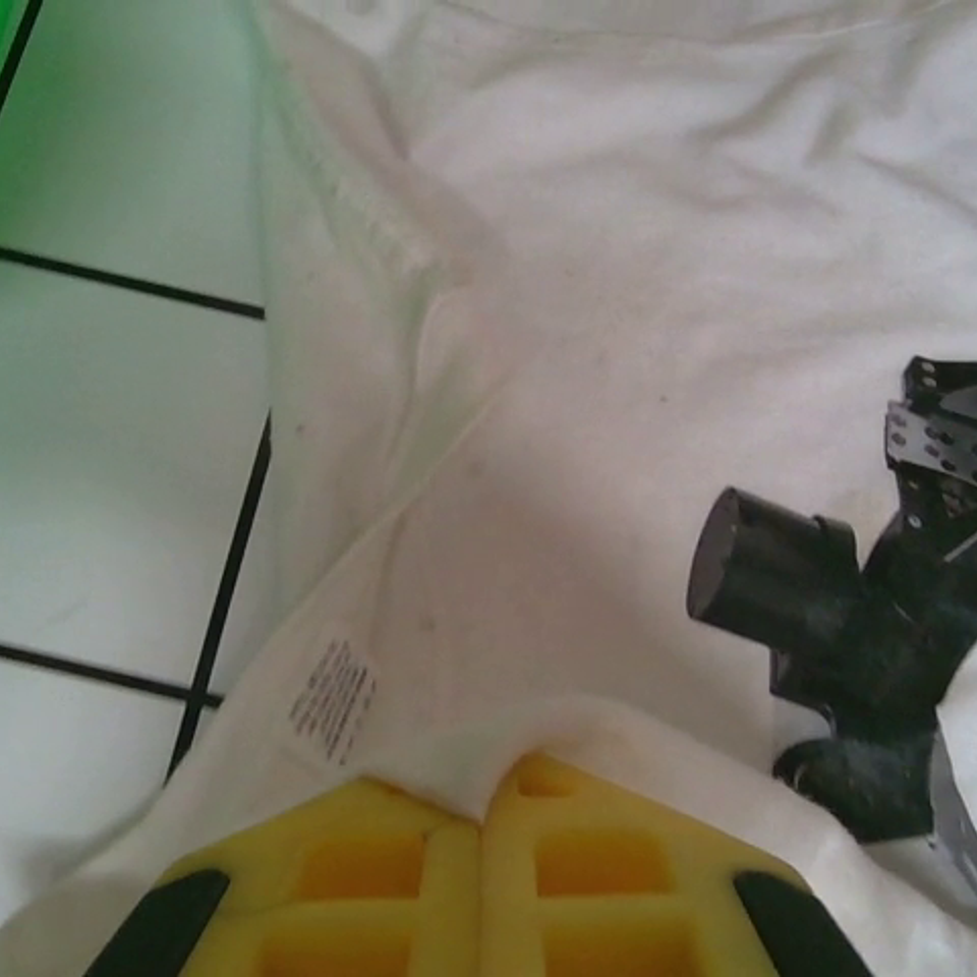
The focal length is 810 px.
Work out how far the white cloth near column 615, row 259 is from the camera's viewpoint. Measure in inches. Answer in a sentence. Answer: The camera is separated from the white cloth near column 615, row 259 by 8.8 in.
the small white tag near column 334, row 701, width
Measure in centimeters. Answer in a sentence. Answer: The width of the small white tag near column 334, row 701 is 1.6 cm.
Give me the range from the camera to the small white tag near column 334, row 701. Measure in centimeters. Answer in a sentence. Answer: In camera coordinates, the small white tag near column 334, row 701 has a depth of 19.2 cm.
